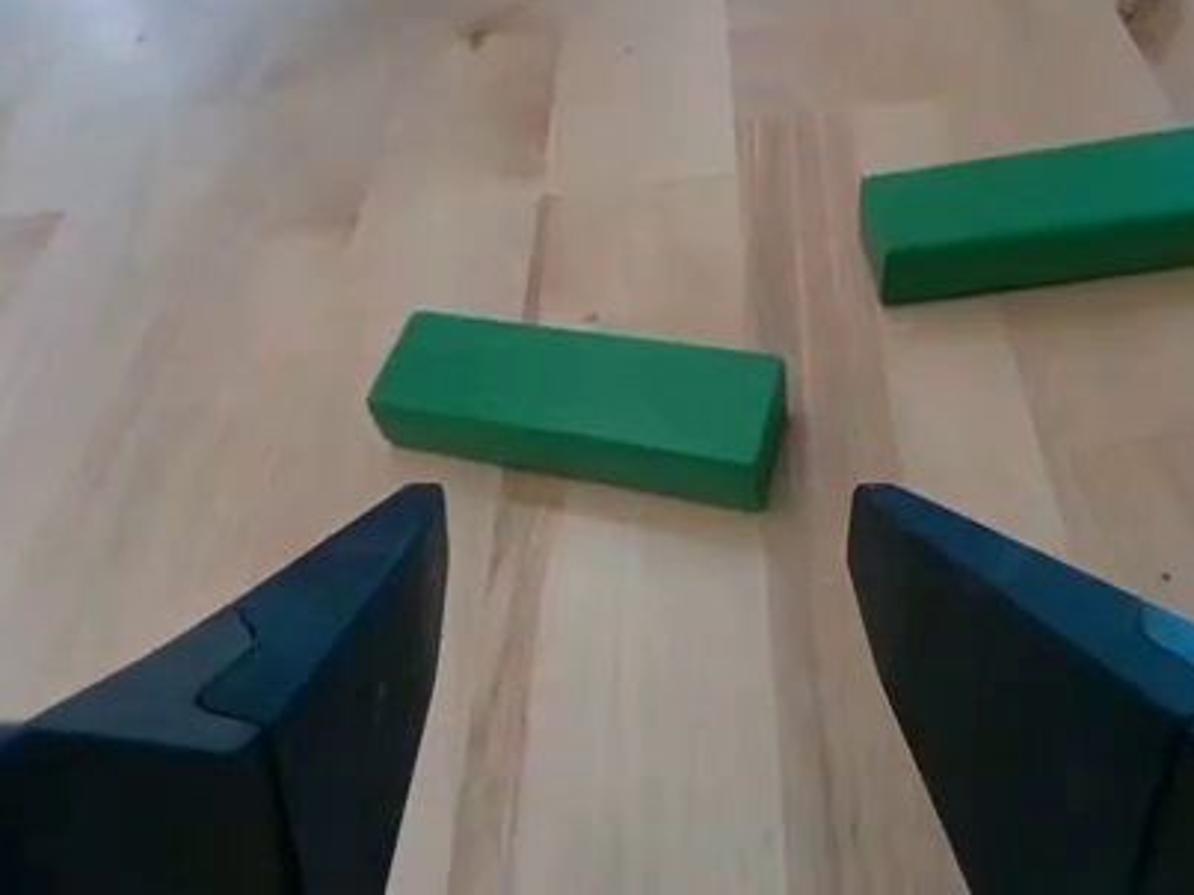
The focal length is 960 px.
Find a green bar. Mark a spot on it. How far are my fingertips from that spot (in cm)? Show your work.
Where the fingertips would meet: pixel (641, 540), depth: about 11.0 cm
Green bar: pixel (626, 410), depth: about 16.8 cm
Ahead = object depth - fingertip depth = 16.8 - 11.0 = 5.8 cm
Right of the fingertips: about 0.3 cm
Down from the fingertips: about -1.2 cm
Straight-line distance = sqrt(ahead^2 + right^2 + down^2) = sqrt(5.8^2 + 0.3^2 + (-1.2)^2) = 5.9 cm
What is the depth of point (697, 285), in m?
0.203
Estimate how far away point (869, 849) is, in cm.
12.8
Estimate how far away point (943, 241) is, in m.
0.178
